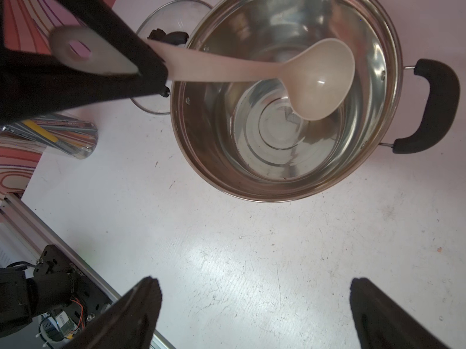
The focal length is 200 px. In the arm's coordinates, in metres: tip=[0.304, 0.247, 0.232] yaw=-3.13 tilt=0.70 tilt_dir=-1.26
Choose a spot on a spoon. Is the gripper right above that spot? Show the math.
Spoon: at (316, 75)
Where the gripper would land: (294, 241)
Offset right in the image ~ 0.041 m
Offset up in the image ~ 0.204 m
Image right, in the arm's axes = (cos(yaw), sin(yaw)) = (cos(-3.13), sin(-3.13)) = (-1.000, -0.012)
Image up, in the arm's axes = (-sin(yaw), cos(yaw)) = (0.012, -1.000)
Move = offset right * image right + offset up * image up = 0.041 * (-1.000, -0.012) + 0.204 * (0.012, -1.000) = (-0.039, -0.204) m
New position = tip + move = (0.304, 0.247) + (-0.039, -0.204) = (0.265, 0.043) m
Distance to move = sqrt((-0.039)**2 + (-0.204)**2) = 0.208 m
Lined up (within 0.02 m)? 0.208 >= 0.02, so no
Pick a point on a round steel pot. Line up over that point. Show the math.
Round steel pot: at (267, 155)
Where the gripper would land: (294, 241)
Offset right in the image ~ -0.041 m
Offset up in the image ~ 0.131 m
Image right, in the arm's axes = (cos(yaw), sin(yaw)) = (cos(-3.13), sin(-3.13)) = (-1.000, -0.012)
Image up, in the arm's axes = (-sin(yaw), cos(yaw)) = (0.012, -1.000)
Move = offset right * image right + offset up * image up = -0.041 * (-1.000, -0.012) + 0.131 * (0.012, -1.000) = (0.043, -0.131) m
New position = tip + move = (0.304, 0.247) + (0.043, -0.131) = (0.347, 0.116) m
Distance to move = sqrt(0.043**2 + (-0.131)**2) = 0.138 m
Lined up before the move (within 0.02 m)? 0.138 >= 0.02, so no
